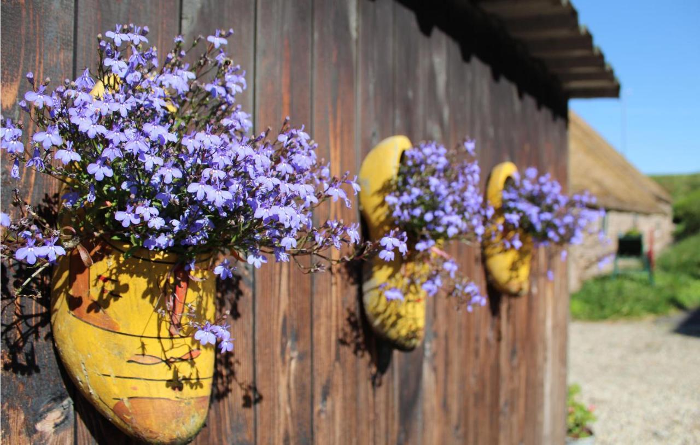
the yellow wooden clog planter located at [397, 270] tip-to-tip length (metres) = 0.29
